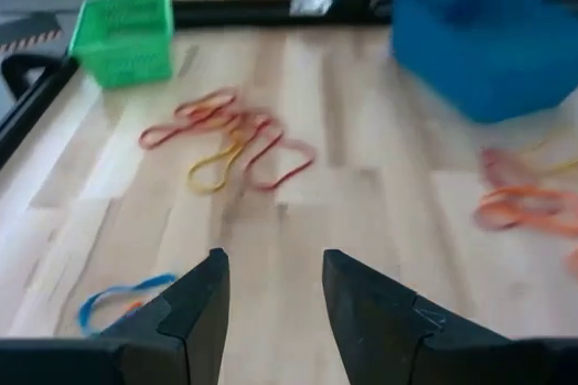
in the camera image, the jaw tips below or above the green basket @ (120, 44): Below.
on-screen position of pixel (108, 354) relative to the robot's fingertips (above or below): Below.
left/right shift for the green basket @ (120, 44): 15 cm to the left.
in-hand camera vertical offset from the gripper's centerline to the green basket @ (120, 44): 8 cm up.
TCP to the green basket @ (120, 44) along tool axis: 32 cm.
